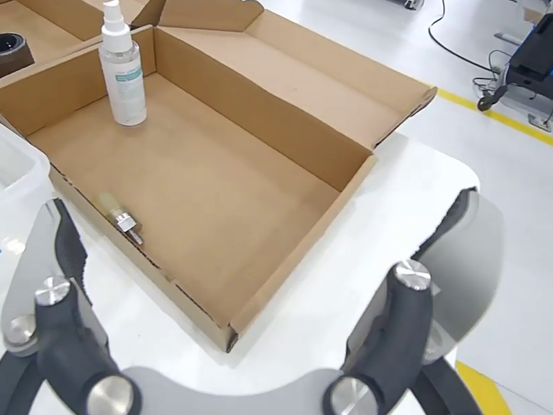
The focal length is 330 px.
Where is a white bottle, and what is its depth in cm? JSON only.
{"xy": [120, 55], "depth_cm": 32.2}
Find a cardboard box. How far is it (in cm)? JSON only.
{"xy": [265, 123], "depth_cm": 38.6}
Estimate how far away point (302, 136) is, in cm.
36.0
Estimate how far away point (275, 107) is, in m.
0.365
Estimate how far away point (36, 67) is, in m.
0.340
